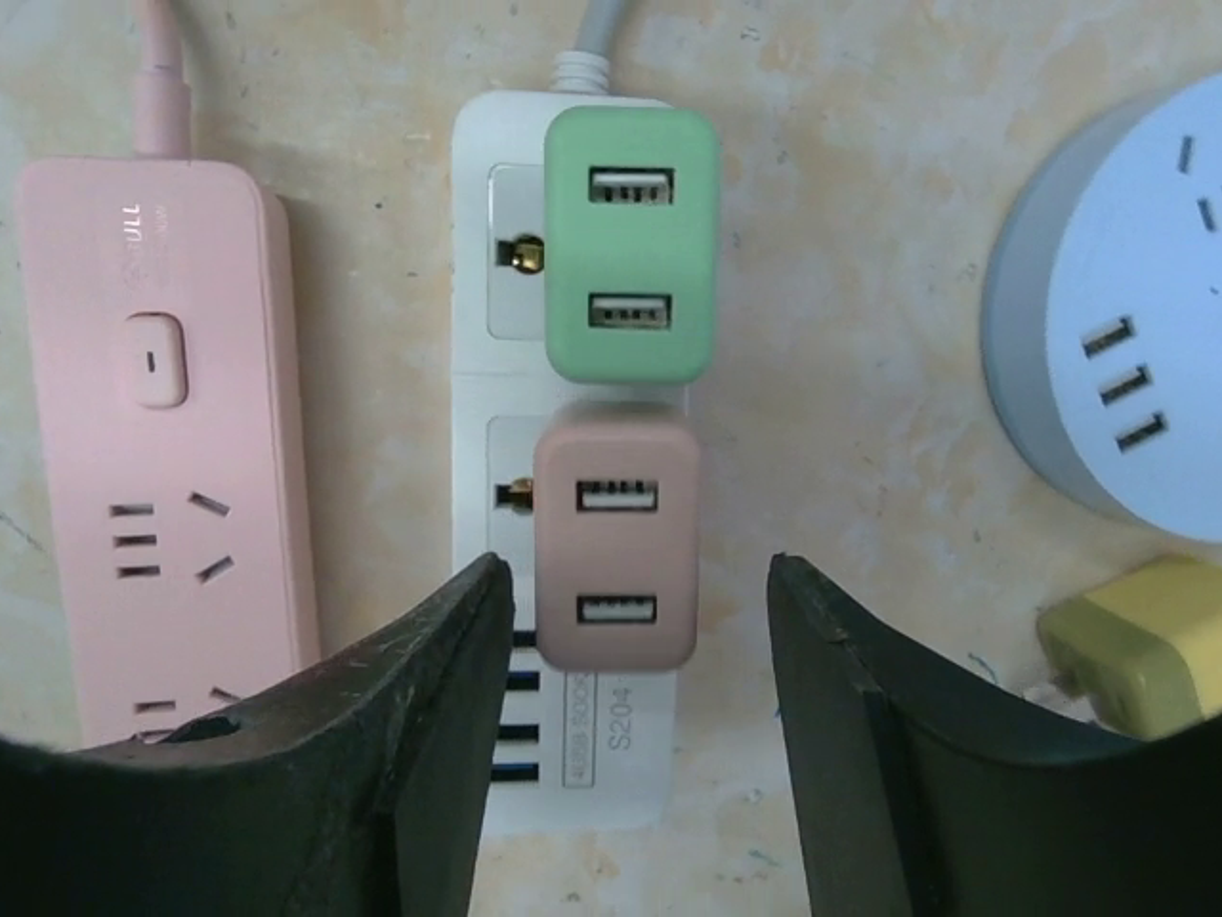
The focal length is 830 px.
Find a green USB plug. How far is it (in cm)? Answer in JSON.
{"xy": [629, 157], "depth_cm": 11.7}
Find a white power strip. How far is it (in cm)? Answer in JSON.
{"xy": [585, 734], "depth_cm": 18.4}
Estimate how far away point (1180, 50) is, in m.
0.20
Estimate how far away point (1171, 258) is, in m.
0.18
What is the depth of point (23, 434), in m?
0.19
